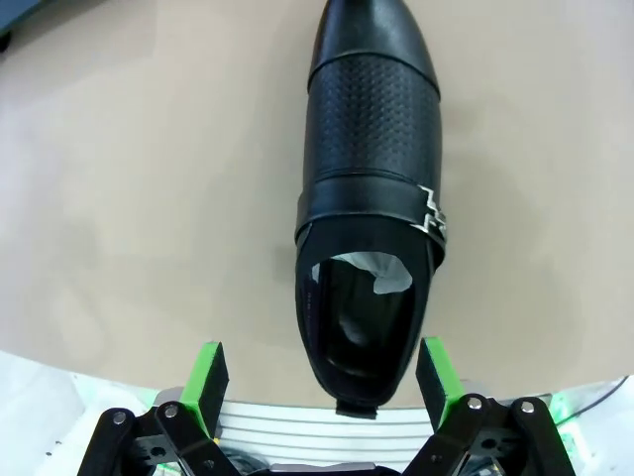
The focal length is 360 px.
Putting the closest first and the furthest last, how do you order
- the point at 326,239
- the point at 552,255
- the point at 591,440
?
the point at 326,239, the point at 552,255, the point at 591,440

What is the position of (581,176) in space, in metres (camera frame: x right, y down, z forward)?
(0.205, -0.053, 0.221)

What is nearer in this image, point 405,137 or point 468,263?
point 405,137

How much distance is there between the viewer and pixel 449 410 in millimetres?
98

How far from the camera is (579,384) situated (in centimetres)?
26.9

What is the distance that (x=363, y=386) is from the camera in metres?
0.200

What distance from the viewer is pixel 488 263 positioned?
25.2 cm

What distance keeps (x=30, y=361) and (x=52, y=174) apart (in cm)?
33.1

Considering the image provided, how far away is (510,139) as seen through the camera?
0.224 meters

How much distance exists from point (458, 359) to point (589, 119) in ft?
0.739

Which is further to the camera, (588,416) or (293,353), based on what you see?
(588,416)

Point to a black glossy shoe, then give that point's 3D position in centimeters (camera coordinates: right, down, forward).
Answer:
(372, 198), at (2.7, -2.2, 16.8)

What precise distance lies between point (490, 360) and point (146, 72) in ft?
1.239

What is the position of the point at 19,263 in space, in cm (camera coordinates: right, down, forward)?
(-36.1, 2.2, 32.7)

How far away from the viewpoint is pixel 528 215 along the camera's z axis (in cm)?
23.7

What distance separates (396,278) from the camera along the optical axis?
0.190 metres

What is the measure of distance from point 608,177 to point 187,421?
31.7cm

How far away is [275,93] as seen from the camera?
0.788 ft
